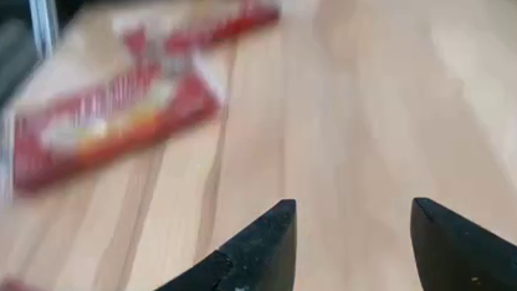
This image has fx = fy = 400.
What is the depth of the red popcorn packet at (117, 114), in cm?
32.7
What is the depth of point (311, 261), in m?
0.23
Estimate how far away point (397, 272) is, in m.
0.21
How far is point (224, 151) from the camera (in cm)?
30.1
